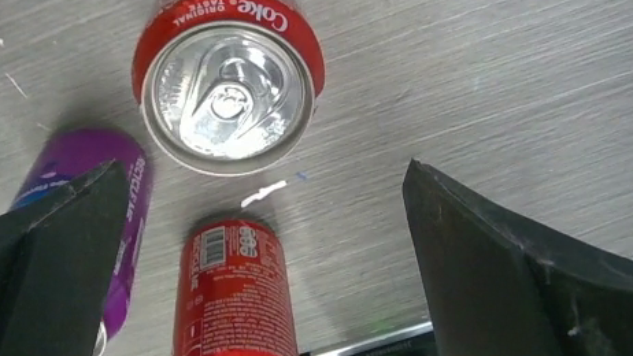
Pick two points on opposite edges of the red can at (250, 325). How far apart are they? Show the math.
Real size ≈ 6.0 cm
Edge pixels: (176, 325), (293, 325)
Size in the image = 293 − 176 = 117 px
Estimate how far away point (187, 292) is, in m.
0.287
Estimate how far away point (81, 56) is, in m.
0.277
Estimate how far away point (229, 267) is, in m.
0.289
